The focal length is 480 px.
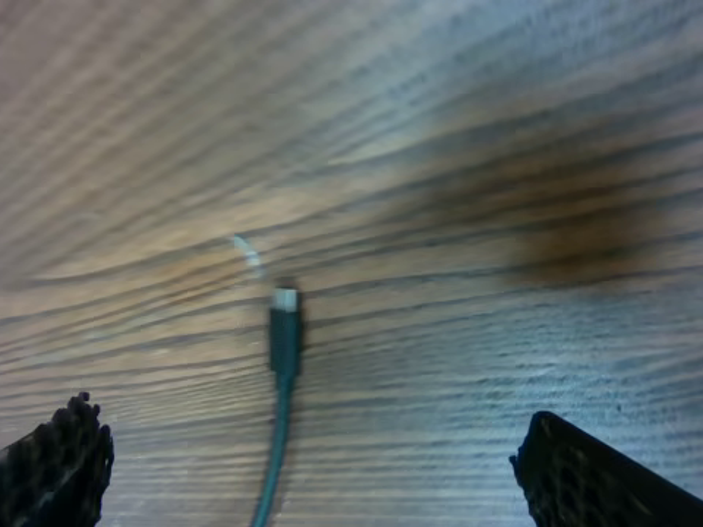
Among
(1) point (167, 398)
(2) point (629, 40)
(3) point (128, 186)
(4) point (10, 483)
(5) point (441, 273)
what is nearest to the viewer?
(4) point (10, 483)

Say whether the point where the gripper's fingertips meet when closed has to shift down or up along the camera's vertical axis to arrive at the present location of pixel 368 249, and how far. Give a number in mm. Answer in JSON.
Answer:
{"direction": "up", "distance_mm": 38}

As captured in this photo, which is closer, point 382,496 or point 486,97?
point 486,97

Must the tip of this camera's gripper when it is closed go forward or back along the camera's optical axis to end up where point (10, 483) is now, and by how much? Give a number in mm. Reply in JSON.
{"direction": "back", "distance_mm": 33}

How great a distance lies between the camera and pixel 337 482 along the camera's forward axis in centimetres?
16.7

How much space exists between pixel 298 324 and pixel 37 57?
0.417 feet

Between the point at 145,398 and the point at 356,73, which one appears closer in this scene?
the point at 356,73

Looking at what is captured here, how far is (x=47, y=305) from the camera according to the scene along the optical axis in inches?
7.38

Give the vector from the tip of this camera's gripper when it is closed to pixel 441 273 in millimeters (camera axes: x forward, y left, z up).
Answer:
(39, -31, 32)

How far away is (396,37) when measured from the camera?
0.120m

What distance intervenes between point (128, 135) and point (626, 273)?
151mm

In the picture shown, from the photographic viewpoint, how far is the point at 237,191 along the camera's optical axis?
0.478 ft

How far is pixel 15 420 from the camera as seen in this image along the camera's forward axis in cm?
21.8

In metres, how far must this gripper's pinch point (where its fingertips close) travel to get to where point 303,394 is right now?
0.067

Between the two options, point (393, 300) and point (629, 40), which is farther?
point (393, 300)

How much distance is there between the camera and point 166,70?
142mm

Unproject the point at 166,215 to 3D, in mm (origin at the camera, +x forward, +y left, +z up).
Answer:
(157, 62, 16)

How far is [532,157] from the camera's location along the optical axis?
0.389 feet

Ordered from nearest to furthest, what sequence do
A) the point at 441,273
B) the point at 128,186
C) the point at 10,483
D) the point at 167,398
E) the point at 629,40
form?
the point at 10,483, the point at 629,40, the point at 441,273, the point at 128,186, the point at 167,398

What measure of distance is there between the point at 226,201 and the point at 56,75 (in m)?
0.075

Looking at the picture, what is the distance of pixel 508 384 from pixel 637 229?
0.053 m

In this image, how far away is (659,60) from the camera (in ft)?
0.347

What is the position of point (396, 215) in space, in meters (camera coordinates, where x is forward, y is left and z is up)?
(0.133, -0.012, 0.013)

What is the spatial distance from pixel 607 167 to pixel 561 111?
0.055 ft

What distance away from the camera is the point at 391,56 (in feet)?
0.398

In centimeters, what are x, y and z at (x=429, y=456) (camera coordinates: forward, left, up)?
(15.2, -2.5, -6.1)

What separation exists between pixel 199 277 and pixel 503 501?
12.0 cm
